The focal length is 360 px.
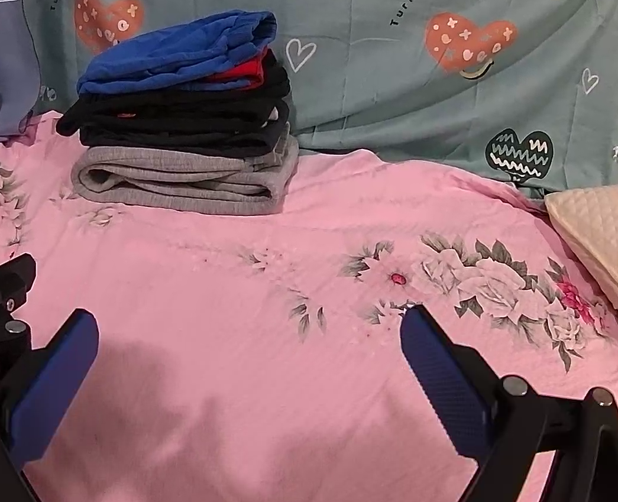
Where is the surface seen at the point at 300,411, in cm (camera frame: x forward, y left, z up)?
(22.8, 0.2, -10.7)

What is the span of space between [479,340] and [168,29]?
52.2cm

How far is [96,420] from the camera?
0.185 metres

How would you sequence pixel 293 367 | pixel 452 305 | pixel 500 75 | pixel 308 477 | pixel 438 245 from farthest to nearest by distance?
pixel 500 75
pixel 438 245
pixel 452 305
pixel 293 367
pixel 308 477

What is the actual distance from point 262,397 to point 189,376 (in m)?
0.052

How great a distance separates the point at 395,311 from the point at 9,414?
30.3cm

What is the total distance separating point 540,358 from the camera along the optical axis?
0.951 feet

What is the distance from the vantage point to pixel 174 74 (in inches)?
13.43

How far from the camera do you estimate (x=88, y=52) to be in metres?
0.488

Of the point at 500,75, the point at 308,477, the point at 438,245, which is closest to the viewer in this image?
the point at 308,477

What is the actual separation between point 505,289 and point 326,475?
0.287 m

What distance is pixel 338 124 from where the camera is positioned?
1.745 ft

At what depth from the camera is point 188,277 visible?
31.3 cm

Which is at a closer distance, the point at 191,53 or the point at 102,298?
the point at 102,298

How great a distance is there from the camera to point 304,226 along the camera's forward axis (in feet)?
1.308

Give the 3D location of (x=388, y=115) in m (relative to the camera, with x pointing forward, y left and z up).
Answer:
(0.526, -0.128, 0.204)

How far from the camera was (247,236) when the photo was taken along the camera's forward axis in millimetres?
371

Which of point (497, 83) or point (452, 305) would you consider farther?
point (497, 83)

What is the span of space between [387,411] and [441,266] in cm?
19.5

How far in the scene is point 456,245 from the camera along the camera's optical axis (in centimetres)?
41.8

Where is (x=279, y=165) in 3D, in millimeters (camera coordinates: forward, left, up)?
(433, 35, 103)

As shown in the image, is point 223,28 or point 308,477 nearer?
point 308,477

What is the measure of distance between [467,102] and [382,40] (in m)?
0.171
